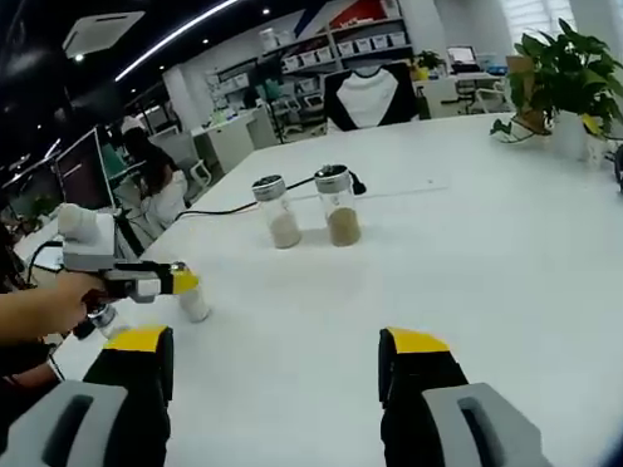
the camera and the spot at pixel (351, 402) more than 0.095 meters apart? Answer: Yes.
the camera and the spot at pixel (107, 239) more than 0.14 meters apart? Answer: Yes.
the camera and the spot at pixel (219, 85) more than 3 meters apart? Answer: Yes.
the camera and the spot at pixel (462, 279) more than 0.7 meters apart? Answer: No.
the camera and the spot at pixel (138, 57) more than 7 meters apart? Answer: No.
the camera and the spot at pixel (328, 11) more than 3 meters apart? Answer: Yes.
